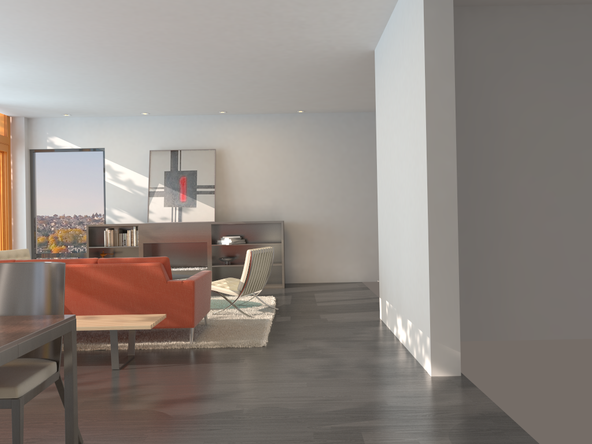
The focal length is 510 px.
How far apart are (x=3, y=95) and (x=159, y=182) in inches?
108

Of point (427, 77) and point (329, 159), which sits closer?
point (427, 77)

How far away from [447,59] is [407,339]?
238 cm

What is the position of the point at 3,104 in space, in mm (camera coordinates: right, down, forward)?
(-4772, -1844, 8355)

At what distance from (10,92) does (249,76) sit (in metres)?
3.68

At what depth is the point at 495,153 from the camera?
4817mm

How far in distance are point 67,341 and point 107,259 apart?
7.48 ft

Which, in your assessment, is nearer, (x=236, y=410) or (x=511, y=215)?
(x=236, y=410)

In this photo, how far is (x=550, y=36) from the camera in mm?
4825

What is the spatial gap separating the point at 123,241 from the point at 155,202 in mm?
879

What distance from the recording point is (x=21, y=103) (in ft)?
27.4

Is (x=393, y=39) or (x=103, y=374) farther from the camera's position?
(x=393, y=39)

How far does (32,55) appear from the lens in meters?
5.97

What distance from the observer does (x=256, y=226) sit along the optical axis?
9.34 m

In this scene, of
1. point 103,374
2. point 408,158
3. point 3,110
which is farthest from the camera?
point 3,110

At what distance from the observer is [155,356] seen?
4477 millimetres

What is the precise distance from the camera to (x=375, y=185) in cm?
951

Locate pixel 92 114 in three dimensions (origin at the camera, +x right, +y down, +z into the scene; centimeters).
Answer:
(-369, -186, 928)

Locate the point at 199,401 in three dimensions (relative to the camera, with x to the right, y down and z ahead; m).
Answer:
(-0.63, 1.20, 3.33)

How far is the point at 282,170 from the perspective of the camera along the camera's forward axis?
374 inches

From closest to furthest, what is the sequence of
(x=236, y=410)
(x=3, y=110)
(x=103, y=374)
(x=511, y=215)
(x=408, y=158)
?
(x=236, y=410) < (x=103, y=374) < (x=408, y=158) < (x=511, y=215) < (x=3, y=110)

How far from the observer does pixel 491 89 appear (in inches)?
190

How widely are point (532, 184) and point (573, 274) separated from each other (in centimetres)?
93
